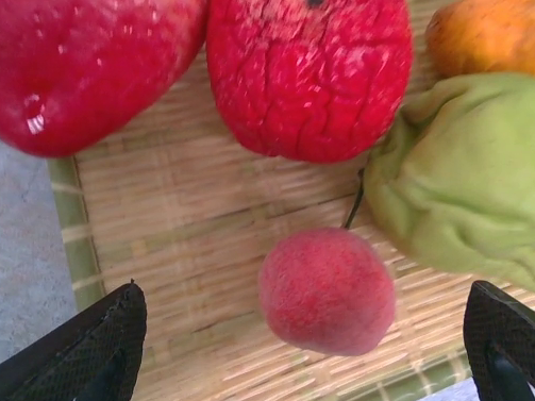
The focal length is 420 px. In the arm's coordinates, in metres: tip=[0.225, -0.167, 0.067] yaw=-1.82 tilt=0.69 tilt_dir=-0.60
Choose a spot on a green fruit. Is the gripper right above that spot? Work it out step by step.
Green fruit: at (474, 178)
Spot straight below the gripper: (287, 293)
Gap right in the picture: about 0.046 m
Gap up in the picture: about 0.030 m
Picture right, in the arm's axes = (cos(yaw), sin(yaw)) = (cos(-1.82), sin(-1.82)) = (-0.247, -0.969)
Picture up, in the arm's axes = (-sin(yaw), cos(yaw)) = (0.969, -0.247)
Move = gap right * picture right + gap up * picture up = 0.046 * (-0.247, -0.969) + 0.030 * (0.969, -0.247) = (0.018, -0.052) m
New position = tip + move = (0.225, -0.167) + (0.018, -0.052) = (0.243, -0.219) m
Distance to move = sqrt(0.018^2 + (-0.052)^2) = 0.055 m
Lined up (within 0.02 m)? 0.055 >= 0.02, so no
